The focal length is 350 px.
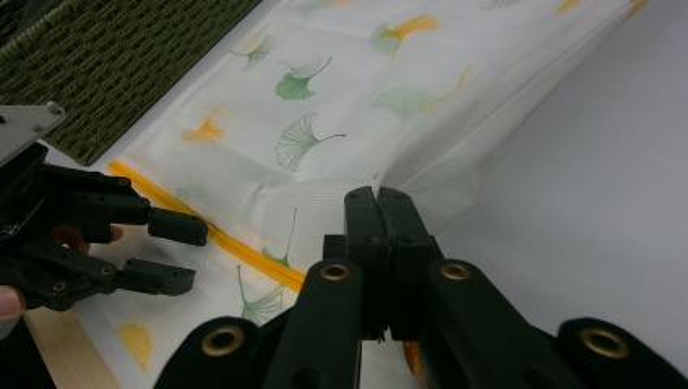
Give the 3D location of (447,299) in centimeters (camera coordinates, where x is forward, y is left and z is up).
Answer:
(6.3, -1.9, -1.9)

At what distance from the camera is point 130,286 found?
0.696 feet

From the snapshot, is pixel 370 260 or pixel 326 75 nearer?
pixel 370 260

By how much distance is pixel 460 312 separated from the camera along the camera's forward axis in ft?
0.194

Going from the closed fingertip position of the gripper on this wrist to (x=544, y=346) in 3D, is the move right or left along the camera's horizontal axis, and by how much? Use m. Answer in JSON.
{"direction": "right", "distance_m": 0.021}

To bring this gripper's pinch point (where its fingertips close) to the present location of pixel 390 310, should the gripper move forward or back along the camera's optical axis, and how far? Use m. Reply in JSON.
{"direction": "back", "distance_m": 0.033}

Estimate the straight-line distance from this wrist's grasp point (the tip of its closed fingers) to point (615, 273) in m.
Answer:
0.131

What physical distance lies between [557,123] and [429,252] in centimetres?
18.6

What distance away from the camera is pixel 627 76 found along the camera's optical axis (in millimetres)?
216

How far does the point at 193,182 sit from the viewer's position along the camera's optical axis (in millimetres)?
307

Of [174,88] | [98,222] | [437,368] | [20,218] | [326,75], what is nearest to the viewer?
[437,368]

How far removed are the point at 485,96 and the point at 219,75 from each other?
1.060 feet

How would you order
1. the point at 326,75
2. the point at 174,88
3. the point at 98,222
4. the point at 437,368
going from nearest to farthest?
1. the point at 437,368
2. the point at 98,222
3. the point at 326,75
4. the point at 174,88

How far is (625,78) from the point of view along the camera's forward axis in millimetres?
216

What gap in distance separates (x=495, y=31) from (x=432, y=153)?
0.598 feet

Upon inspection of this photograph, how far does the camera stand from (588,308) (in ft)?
0.517

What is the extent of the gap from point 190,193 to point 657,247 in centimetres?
30.9

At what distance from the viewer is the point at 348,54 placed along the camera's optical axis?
328 mm

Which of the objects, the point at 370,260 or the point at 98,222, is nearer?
the point at 370,260

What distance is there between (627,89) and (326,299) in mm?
243

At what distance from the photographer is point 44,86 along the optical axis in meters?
0.330

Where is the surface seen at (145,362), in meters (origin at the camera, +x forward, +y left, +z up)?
(0.224, 0.127, -0.108)

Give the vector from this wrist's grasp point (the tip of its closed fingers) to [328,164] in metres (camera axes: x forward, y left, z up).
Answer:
(0.150, 0.020, 0.028)

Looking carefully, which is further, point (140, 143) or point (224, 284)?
point (140, 143)

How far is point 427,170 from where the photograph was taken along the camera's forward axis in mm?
159

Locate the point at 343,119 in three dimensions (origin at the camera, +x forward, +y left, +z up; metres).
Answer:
(0.284, 0.000, 0.060)

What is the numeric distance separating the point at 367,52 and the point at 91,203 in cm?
24.6
